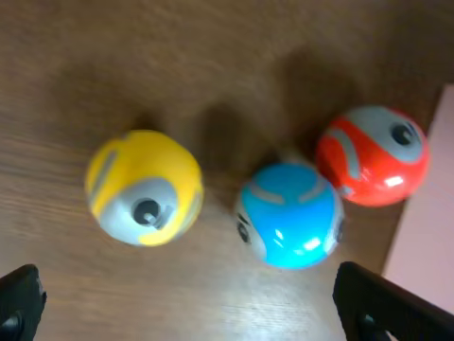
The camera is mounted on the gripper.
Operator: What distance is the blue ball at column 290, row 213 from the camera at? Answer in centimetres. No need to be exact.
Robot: 15 centimetres
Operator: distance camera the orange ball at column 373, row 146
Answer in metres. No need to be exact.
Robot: 0.16 metres
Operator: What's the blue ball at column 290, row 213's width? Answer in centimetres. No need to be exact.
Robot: 5 centimetres
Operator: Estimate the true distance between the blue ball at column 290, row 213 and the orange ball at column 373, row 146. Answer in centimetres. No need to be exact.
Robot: 6 centimetres
